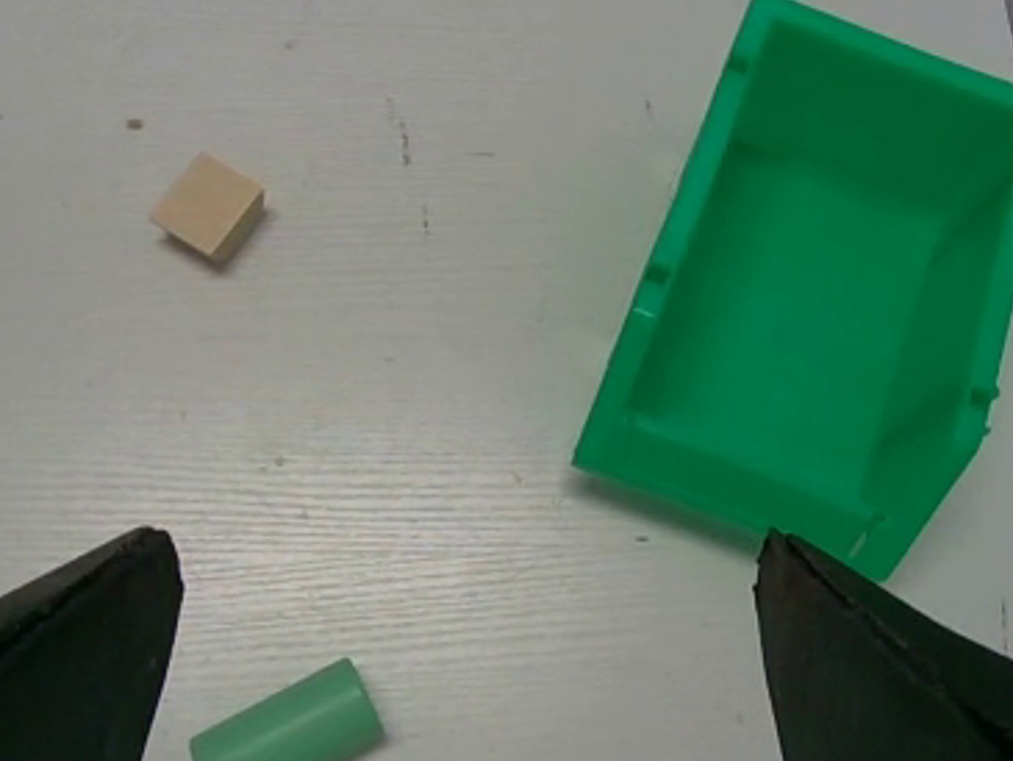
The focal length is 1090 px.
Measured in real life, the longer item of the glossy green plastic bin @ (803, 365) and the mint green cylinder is the glossy green plastic bin.
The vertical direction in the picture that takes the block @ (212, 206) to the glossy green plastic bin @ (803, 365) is down.
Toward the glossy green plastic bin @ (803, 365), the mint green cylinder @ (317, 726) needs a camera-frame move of 0.182 m to the right, 0.125 m up and 0.075 m forward.
